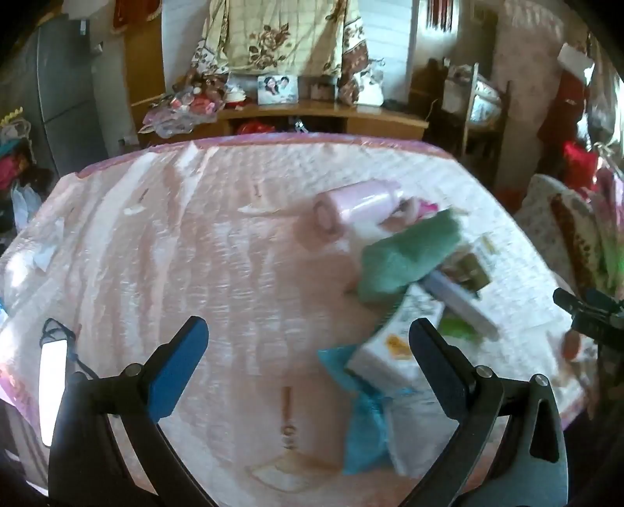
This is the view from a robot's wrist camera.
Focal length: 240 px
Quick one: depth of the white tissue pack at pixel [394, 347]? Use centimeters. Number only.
16.7
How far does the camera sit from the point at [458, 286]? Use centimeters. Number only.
23.0
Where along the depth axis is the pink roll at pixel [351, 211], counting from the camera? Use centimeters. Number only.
29.6
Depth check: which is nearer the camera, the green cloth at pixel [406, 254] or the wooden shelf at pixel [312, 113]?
green cloth
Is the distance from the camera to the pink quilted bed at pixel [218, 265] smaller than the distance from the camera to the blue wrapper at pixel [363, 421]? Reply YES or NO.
NO
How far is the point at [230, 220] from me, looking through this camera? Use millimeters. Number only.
363
